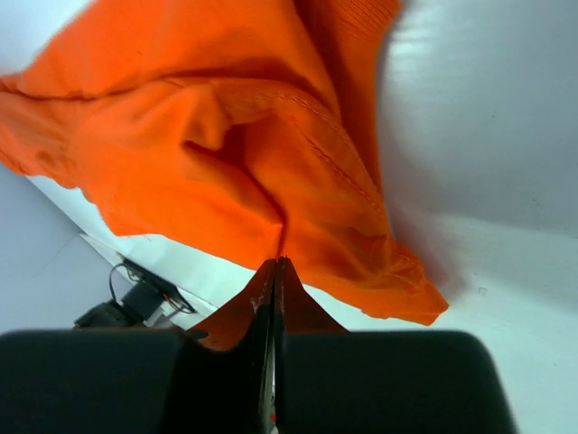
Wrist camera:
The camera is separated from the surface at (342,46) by 9.4 cm.
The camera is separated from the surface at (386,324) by 22.3 cm.
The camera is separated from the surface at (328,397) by 3.0 cm.
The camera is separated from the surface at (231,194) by 14.2 cm.
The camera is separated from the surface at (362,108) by 11.1 cm.
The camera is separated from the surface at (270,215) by 16.6 cm.
